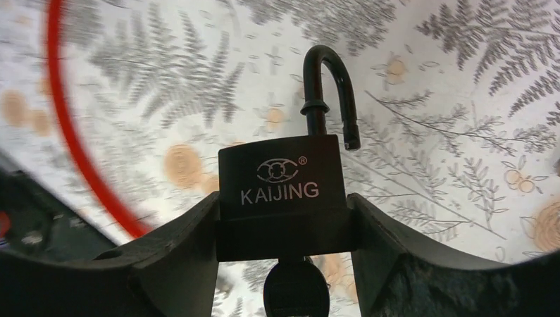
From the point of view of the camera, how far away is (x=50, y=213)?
330 millimetres

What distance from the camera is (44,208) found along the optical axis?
13.03 inches

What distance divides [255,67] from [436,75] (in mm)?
131

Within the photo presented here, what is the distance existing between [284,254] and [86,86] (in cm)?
28.2

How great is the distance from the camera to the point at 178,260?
0.285 feet

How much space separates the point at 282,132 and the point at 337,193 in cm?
13.0

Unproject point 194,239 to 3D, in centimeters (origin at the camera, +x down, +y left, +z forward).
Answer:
(2.7, 2.8, 10.1)

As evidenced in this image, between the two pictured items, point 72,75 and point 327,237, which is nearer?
point 327,237

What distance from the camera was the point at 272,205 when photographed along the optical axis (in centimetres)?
11.6

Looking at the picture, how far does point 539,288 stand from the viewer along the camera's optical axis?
3.9 centimetres

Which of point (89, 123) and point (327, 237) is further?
point (89, 123)

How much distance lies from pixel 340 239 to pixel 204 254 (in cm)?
5.1

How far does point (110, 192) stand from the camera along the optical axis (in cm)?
30.2

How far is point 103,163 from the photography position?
302mm

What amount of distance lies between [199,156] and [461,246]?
0.709 feet

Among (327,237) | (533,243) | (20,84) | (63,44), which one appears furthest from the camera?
(20,84)

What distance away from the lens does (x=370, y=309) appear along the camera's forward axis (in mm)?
106

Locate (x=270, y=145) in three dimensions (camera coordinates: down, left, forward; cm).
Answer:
(-0.5, 0.3, 12.0)

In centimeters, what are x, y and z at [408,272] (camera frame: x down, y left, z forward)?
(2.8, -3.2, 7.3)

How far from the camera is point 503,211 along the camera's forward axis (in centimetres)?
19.9

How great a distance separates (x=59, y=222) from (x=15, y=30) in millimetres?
202

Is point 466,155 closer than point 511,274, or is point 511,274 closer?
point 511,274

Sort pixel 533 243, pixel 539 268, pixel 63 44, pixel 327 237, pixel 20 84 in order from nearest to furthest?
pixel 539 268
pixel 327 237
pixel 533 243
pixel 63 44
pixel 20 84
